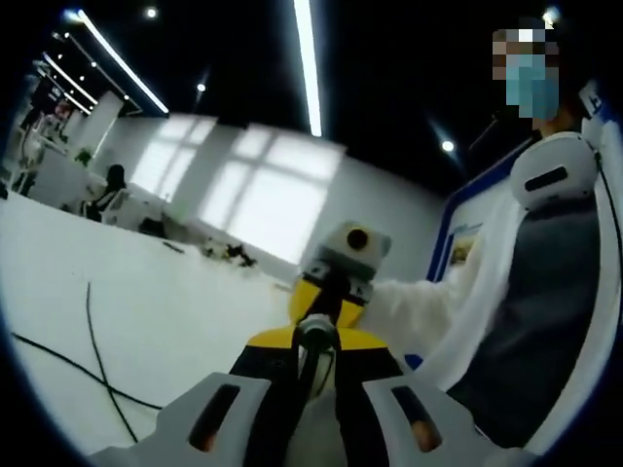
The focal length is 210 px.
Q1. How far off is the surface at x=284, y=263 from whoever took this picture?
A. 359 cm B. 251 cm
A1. B.

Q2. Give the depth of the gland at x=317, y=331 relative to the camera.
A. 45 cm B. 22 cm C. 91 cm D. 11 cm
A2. D.

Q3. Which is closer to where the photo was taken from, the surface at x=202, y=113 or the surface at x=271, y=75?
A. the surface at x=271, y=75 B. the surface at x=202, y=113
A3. A.

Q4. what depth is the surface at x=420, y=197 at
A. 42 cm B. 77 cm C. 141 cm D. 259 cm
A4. D.

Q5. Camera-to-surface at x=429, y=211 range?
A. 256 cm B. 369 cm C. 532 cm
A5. A.

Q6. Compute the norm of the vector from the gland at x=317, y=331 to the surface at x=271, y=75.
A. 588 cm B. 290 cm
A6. B.

